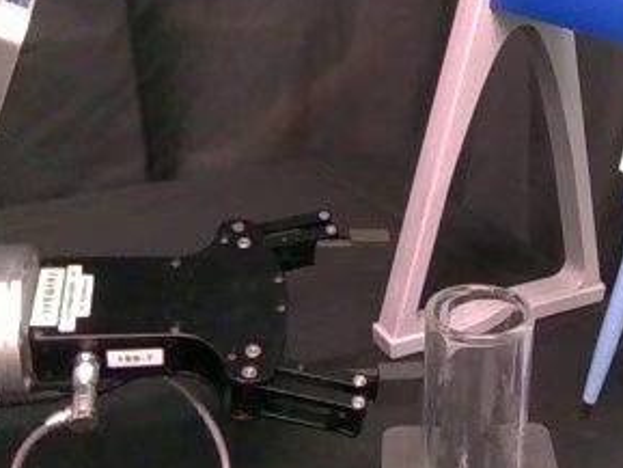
**Question:** How far does the camera sit from point (184, 227)?
**Answer:** 710 millimeters

**Question:** How far does the camera sit from point (143, 83)?
**Answer:** 756 millimeters

**Question:** How far does the camera sit from point (186, 113)?
**Answer:** 788 millimeters

**Question:** How far does the camera sit from point (449, 227)?
**Answer:** 689 millimeters

**Question:** How far does the camera sit from point (619, 466)?
**Answer:** 429 millimeters

